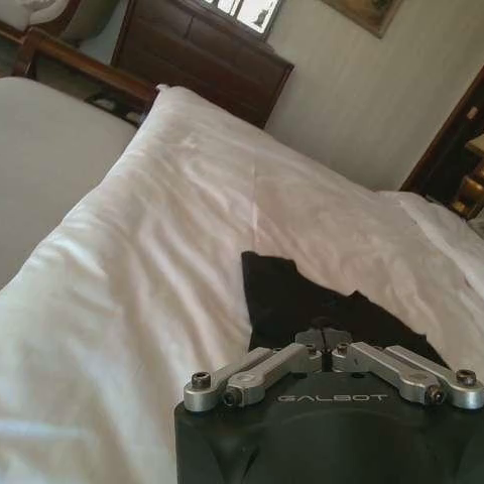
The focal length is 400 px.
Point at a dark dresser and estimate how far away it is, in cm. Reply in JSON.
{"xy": [174, 42], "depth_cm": 271.8}
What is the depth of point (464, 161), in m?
3.68
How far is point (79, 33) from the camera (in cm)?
259.1
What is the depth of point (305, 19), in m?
3.18
